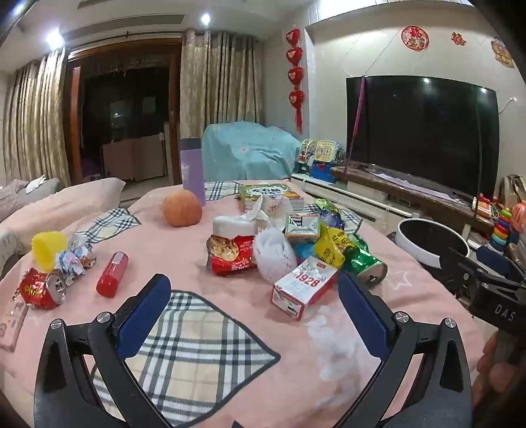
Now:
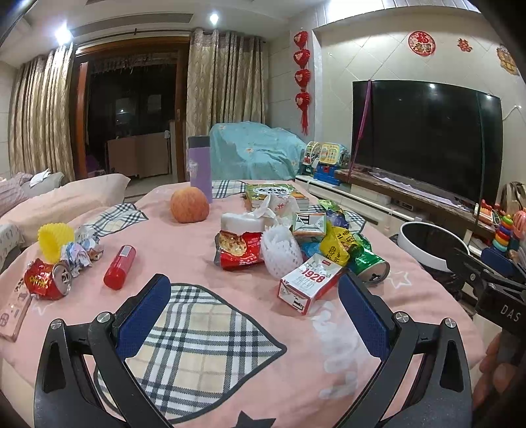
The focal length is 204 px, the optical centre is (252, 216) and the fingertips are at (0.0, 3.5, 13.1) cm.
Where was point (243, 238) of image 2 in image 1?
[235, 242]
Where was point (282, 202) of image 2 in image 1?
[275, 203]
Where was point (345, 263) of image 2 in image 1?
[341, 265]
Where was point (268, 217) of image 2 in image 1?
[261, 220]
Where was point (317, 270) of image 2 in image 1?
[311, 274]
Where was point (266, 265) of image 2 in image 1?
[259, 270]
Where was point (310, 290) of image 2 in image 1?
[304, 295]
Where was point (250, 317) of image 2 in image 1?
[242, 324]
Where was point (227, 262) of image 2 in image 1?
[219, 267]
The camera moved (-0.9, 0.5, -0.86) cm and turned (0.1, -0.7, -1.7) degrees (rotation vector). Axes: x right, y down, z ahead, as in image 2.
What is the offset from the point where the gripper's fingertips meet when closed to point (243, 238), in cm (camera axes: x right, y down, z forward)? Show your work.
Match in image 1: (235, 242)
Lens distortion: small
Corrected for the turn = (235, 242) rotated by (-0.1, 0.7, 1.7) degrees = (237, 242)
Shift in x = 237 - 243 = -6 px, too small to triangulate
Depth by eye ≈ 31.7 cm
Right of the camera = (x - centre x) × depth / focal length = (243 - 252) × 31.7 / 204 = -1.4 cm
Down from the camera = (y - centre y) × depth / focal length = (238 - 216) × 31.7 / 204 = 3.4 cm
Offset = (right, down, depth) - fingertips = (-1.4, 3.4, 31.7) - (0.0, 3.5, 13.1) = (-1.4, -0.1, 18.6) cm
If I closed now, would that point be between the fingertips? no
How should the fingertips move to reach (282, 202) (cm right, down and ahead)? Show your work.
Match in image 1: (275, 203)
Lens distortion: small
Corrected for the turn = (275, 203) rotated by (-0.1, 0.7, 1.7) degrees = (278, 204)
Shift in x = 278 - 282 = -4 px, too small to triangulate
Depth by eye ≈ 36.9 cm
Right of the camera = (x - centre x) × depth / focal length = (282 - 252) × 36.9 / 204 = 5.4 cm
Down from the camera = (y - centre y) × depth / focal length = (202 - 216) × 36.9 / 204 = -2.5 cm
Offset = (right, down, depth) - fingertips = (5.4, -2.5, 36.9) - (0.0, 3.5, 13.1) = (5.4, -6.0, 23.8) cm
If I closed now, would that point be between the fingertips? no
